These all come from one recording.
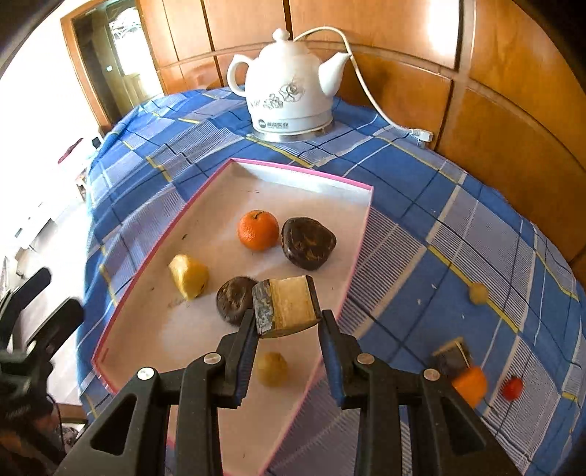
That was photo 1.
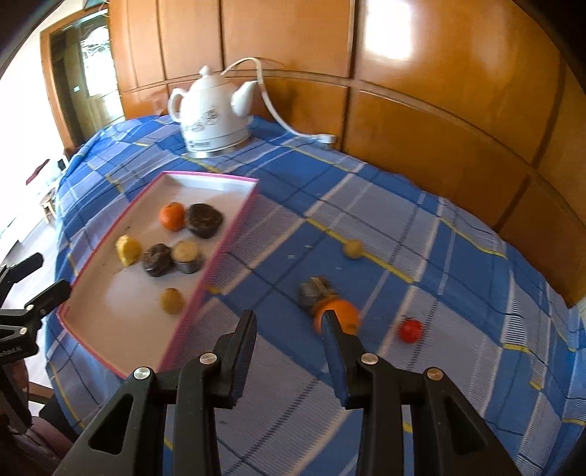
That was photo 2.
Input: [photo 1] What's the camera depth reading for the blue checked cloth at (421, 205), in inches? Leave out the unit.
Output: 9.8
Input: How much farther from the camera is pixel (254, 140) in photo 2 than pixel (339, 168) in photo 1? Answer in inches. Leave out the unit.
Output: 7.1
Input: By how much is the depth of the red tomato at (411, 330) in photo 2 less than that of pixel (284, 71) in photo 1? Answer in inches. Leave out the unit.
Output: 2.1
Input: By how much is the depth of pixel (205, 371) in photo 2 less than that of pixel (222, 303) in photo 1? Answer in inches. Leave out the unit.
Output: 4.2
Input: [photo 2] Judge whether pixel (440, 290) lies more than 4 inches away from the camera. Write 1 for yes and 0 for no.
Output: 1
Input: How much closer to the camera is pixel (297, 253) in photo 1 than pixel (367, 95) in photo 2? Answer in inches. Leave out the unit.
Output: 5.6
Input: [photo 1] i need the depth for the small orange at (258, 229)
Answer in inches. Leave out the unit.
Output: 8.0
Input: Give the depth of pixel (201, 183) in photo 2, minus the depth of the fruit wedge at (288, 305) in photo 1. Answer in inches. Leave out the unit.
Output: 9.4
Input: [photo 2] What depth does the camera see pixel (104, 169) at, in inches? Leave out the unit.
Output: 18.1
